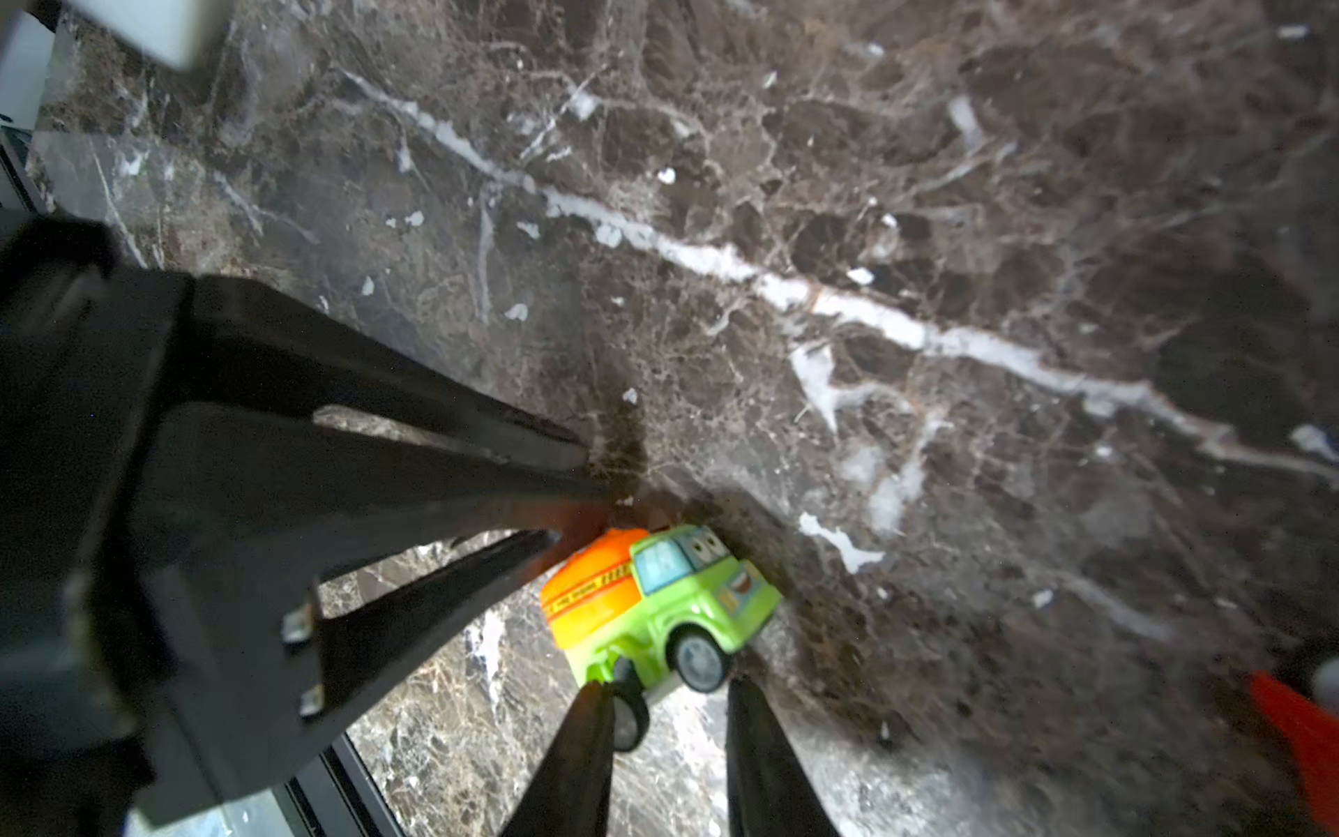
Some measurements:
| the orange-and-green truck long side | 2.0 inches. |
